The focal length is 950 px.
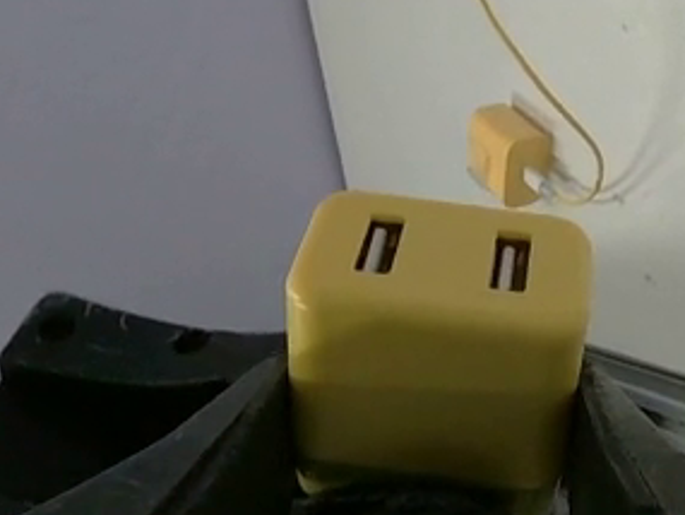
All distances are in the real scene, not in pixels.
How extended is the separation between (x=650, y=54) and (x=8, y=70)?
507mm

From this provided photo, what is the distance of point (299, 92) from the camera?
808 millimetres

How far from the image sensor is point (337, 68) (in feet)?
2.52

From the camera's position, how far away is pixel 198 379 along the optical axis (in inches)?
7.66

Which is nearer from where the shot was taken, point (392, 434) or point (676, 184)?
point (392, 434)

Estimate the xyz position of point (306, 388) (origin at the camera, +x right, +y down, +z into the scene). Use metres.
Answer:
(-0.005, 0.018, 0.135)

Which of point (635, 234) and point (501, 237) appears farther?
point (635, 234)

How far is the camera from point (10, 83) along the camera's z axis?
0.74 metres

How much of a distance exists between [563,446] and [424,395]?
2.2 centimetres

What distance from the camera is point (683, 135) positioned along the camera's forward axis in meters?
0.39

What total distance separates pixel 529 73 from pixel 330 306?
1.294 ft

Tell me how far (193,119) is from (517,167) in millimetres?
363

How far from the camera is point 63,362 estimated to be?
0.21 metres

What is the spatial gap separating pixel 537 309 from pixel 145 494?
0.05 m

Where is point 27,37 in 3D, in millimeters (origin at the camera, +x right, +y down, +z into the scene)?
(-231, -163, 738)

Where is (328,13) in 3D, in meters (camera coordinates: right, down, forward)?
(-0.010, -0.192, 0.757)

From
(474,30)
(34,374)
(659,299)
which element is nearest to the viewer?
(34,374)

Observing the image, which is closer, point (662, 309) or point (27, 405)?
point (27, 405)

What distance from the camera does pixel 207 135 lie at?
78.7cm

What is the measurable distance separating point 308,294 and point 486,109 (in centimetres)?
40.5

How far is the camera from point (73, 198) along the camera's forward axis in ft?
2.49

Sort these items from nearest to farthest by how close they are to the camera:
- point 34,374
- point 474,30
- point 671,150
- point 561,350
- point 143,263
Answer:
1. point 561,350
2. point 34,374
3. point 671,150
4. point 474,30
5. point 143,263

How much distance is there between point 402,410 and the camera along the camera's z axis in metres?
0.13
